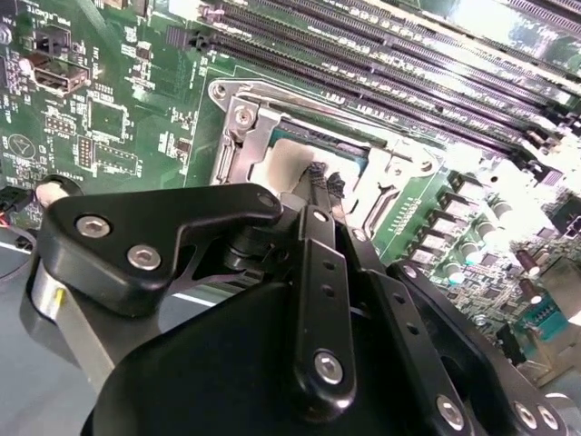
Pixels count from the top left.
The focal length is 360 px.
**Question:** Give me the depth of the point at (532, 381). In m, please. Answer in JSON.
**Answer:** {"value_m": 0.200}

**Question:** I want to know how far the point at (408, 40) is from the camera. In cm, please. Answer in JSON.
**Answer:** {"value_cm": 12.9}

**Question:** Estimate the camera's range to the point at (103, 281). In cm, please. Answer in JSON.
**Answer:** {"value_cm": 6.7}

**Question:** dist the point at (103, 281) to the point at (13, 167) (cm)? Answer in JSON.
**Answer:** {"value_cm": 15.4}

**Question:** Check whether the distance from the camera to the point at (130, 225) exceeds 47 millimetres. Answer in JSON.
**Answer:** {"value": true}

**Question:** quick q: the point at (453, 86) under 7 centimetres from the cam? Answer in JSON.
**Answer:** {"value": false}

